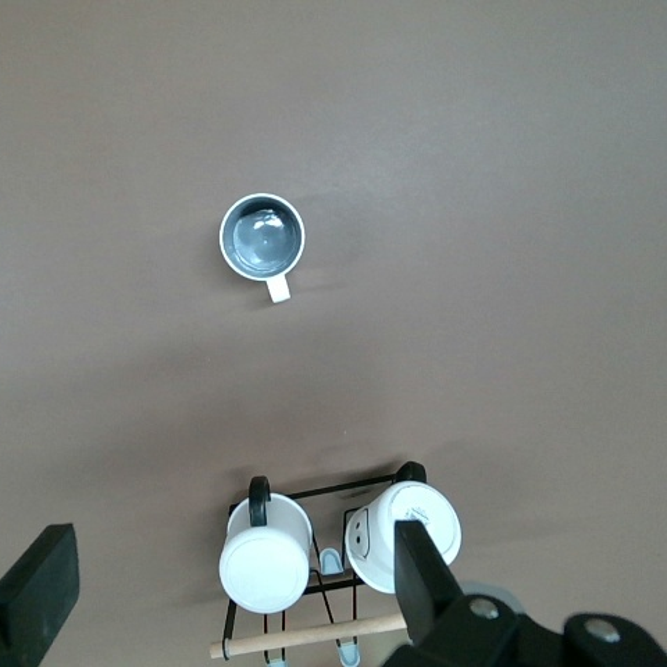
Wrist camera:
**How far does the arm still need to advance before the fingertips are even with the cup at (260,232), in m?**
0.425

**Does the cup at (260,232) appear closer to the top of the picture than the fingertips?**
yes

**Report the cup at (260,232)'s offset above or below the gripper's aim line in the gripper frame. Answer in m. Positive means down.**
-0.121

